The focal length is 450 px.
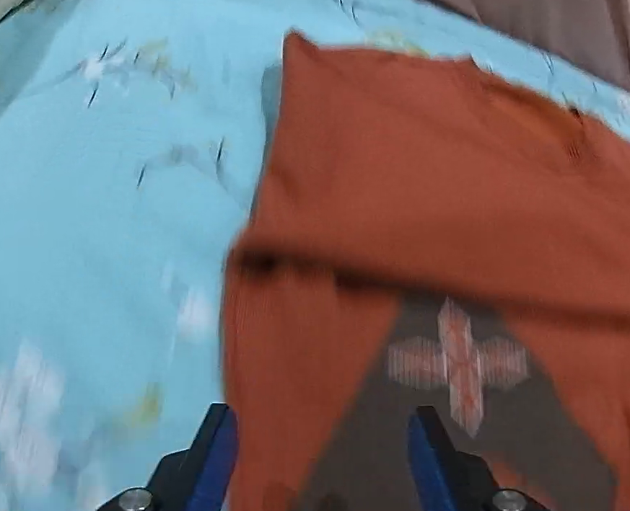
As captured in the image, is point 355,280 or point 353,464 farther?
point 355,280

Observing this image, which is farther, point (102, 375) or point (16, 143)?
point (16, 143)

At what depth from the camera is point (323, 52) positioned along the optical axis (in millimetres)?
316

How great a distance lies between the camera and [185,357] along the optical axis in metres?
0.175

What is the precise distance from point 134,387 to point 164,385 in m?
0.012

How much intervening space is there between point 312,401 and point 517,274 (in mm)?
148

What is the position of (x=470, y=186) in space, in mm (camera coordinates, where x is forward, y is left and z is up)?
(273, -100, 46)

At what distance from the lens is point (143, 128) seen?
25.8 centimetres

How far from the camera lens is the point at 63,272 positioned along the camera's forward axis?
185mm

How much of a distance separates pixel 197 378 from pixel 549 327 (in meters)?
0.188

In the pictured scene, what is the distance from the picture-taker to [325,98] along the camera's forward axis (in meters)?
0.284

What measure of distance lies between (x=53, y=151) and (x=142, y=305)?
0.128m

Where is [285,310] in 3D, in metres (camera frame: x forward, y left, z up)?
(0.191, 0.013, -0.024)

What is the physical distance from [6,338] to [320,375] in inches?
5.41

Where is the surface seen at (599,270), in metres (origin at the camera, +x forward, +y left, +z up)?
(0.258, -0.192, -0.006)

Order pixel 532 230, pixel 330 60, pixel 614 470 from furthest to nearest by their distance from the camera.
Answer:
pixel 330 60 > pixel 532 230 > pixel 614 470

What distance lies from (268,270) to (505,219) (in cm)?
15.2

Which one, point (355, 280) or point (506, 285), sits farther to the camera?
point (506, 285)

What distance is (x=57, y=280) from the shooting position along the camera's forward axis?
7.13 inches

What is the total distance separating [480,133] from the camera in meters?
0.317

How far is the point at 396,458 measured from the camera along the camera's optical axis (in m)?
0.159

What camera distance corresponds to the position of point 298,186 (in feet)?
0.779

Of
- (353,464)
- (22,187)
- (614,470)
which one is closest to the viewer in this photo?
(353,464)
